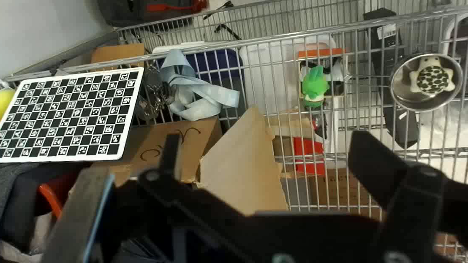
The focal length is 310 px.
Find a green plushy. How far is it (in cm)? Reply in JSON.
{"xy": [315, 86], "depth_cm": 55.7}
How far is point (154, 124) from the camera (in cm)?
68.7
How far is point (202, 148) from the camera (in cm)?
55.7
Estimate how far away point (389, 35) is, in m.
0.93
